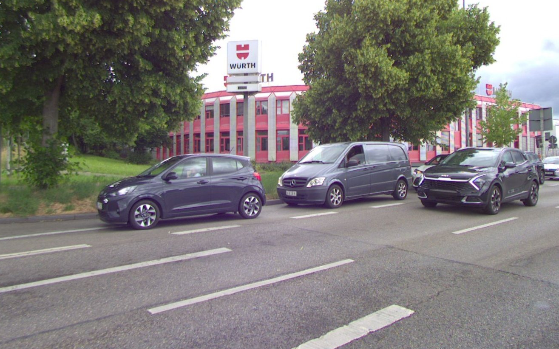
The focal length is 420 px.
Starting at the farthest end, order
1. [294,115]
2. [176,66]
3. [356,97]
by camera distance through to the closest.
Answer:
[294,115], [356,97], [176,66]

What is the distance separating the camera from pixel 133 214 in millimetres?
8116

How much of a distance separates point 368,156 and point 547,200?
19.0 feet

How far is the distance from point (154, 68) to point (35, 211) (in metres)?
4.77

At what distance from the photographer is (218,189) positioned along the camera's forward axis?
9.09 meters

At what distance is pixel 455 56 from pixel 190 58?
1093 centimetres

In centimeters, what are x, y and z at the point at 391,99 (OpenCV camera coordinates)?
(465, -300, 1756)

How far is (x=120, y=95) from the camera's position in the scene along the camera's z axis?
37.2 feet

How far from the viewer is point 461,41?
19378 mm

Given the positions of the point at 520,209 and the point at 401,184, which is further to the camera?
the point at 401,184

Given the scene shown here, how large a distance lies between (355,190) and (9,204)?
890cm

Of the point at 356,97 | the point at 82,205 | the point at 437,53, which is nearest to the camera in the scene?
the point at 82,205

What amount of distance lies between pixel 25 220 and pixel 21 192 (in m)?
1.67

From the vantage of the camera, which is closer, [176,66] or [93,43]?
[93,43]

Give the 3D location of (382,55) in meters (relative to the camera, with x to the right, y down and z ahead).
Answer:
(3.92, -4.36, 15.92)

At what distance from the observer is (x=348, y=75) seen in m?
18.9

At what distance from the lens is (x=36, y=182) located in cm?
1156

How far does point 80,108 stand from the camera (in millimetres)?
13766

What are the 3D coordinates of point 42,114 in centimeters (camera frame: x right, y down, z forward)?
(-686, -167, 1189)

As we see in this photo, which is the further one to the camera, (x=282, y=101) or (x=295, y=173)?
(x=282, y=101)

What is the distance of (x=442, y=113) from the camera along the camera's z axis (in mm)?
20419

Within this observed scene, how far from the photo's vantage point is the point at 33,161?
37.3 ft

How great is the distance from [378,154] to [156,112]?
665cm
